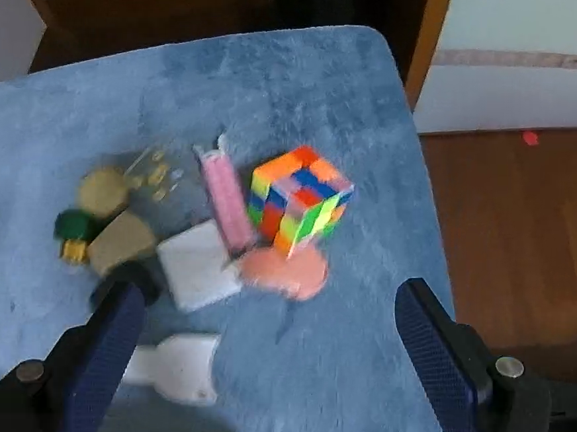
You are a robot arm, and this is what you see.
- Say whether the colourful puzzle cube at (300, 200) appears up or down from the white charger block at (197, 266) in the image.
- up
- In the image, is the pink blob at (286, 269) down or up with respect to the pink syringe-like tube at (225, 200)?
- down
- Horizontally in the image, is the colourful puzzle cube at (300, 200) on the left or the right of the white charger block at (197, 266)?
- right
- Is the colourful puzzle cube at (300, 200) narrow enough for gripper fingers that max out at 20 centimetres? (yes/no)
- yes
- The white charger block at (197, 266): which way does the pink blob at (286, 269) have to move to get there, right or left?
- left
